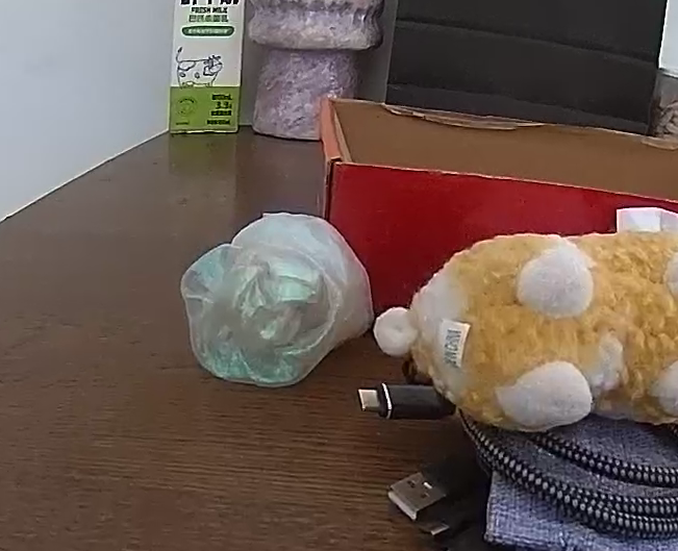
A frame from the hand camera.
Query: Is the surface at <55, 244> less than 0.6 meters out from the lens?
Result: Yep
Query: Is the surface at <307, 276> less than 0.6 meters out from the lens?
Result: Yep
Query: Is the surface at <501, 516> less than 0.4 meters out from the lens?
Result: Yep
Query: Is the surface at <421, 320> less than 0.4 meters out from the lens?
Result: Yep
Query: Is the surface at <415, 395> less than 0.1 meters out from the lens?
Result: Nope
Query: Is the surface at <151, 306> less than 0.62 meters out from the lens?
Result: Yep
